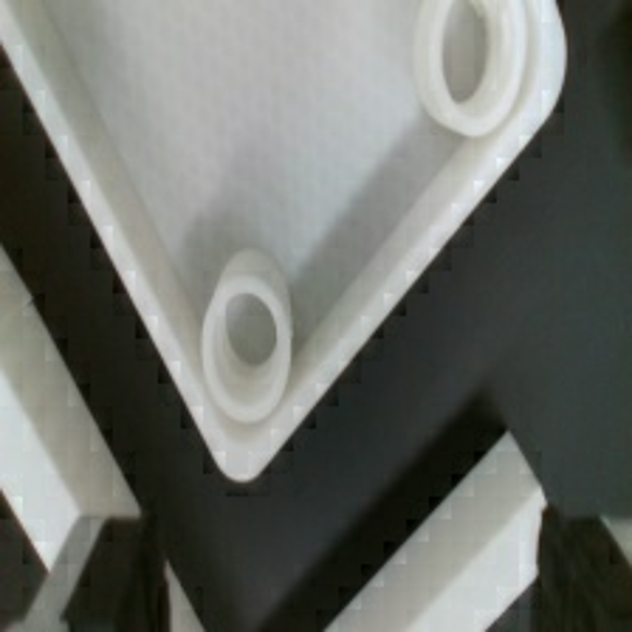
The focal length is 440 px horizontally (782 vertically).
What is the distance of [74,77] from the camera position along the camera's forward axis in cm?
17.0

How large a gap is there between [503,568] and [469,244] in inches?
3.08

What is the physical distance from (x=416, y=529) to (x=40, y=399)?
0.16 meters

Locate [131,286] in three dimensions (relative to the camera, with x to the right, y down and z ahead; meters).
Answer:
(-0.070, -0.005, 0.164)

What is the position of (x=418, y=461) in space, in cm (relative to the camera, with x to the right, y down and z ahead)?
(4.6, 3.9, 20.8)

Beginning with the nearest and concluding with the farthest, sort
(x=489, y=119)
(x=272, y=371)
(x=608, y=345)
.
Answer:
(x=489, y=119)
(x=272, y=371)
(x=608, y=345)

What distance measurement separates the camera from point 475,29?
0.18m

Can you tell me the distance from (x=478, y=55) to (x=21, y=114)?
7.09 inches

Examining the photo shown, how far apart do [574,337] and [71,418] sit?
0.21m

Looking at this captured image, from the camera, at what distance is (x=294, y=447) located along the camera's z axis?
0.20 m

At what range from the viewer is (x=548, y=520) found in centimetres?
8.0

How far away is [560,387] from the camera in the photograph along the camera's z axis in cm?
20.6

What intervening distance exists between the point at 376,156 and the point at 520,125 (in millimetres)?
54

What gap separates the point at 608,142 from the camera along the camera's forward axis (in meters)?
0.19

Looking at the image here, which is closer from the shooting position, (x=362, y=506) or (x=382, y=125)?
(x=382, y=125)

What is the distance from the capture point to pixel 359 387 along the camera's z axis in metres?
0.20

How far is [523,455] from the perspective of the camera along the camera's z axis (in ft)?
0.69

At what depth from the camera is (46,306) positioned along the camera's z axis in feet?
0.61

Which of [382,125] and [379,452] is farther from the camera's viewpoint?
[379,452]

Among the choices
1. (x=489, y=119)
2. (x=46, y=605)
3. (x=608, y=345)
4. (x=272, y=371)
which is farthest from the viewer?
(x=608, y=345)

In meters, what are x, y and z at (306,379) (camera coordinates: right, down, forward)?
(-0.006, 0.015, 0.172)

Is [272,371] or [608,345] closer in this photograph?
[272,371]
